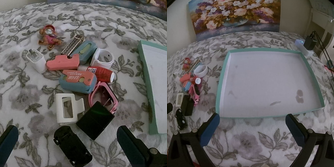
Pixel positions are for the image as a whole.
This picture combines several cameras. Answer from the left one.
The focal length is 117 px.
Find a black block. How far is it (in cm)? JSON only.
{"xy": [95, 122], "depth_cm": 17.8}
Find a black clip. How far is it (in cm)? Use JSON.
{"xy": [72, 149], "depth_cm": 17.0}
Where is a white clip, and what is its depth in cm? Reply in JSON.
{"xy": [66, 108], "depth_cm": 21.0}
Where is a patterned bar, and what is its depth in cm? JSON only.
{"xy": [72, 46], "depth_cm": 25.9}
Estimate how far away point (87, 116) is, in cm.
18.2
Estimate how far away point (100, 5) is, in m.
0.366
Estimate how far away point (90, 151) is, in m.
0.183
